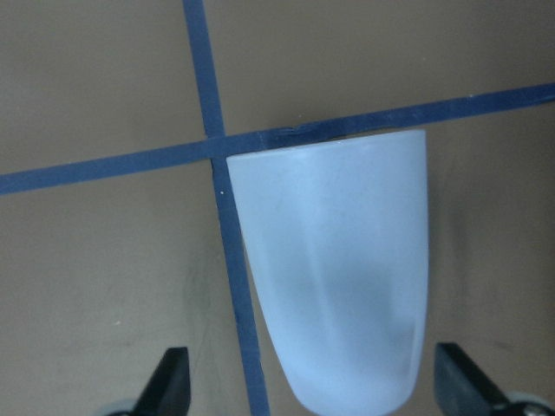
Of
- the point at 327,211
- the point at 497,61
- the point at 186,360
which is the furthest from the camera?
the point at 497,61

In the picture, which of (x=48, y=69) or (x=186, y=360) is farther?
(x=48, y=69)

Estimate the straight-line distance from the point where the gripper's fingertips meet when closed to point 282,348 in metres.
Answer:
0.038

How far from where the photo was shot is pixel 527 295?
208mm

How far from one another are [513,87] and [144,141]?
0.618 ft

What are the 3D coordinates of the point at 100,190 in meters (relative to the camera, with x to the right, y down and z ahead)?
(-0.091, -0.010, 0.206)

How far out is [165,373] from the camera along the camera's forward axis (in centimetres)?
12.5

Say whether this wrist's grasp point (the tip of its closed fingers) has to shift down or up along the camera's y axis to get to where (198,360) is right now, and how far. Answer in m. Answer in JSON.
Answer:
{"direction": "down", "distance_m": 0.021}

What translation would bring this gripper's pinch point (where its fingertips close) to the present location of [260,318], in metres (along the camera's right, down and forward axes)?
(-0.022, -0.001, 0.050)

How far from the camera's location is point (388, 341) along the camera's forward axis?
183mm

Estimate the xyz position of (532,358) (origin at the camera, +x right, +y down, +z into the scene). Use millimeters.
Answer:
(133, 78, 210)

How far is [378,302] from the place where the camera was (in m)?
0.179

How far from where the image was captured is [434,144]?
0.668 feet

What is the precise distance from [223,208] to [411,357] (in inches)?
4.64

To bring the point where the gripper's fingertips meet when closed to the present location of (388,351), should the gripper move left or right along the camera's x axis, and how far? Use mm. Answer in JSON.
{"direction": "right", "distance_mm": 38}

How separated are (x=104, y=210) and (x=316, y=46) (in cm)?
13.6

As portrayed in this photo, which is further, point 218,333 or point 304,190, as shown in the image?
point 218,333

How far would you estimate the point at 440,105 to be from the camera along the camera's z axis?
202 mm

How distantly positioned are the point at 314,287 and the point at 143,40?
0.148 metres

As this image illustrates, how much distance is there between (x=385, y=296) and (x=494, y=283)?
0.070 metres

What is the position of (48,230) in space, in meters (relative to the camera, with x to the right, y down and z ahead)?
(-0.119, 0.011, 0.208)

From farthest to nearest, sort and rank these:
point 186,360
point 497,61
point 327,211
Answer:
point 497,61 > point 327,211 > point 186,360

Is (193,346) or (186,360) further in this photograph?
(193,346)

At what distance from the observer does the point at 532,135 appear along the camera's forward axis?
0.667 feet

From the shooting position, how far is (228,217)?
207 millimetres

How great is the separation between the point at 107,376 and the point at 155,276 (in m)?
0.060

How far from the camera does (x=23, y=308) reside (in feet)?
0.690
